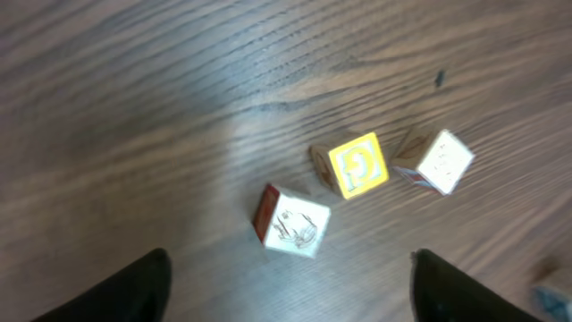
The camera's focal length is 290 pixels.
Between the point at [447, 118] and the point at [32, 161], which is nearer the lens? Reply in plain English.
Going with the point at [32, 161].
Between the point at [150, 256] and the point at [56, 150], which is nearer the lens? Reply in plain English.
Going with the point at [150, 256].
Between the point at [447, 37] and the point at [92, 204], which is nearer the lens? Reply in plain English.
Going with the point at [92, 204].
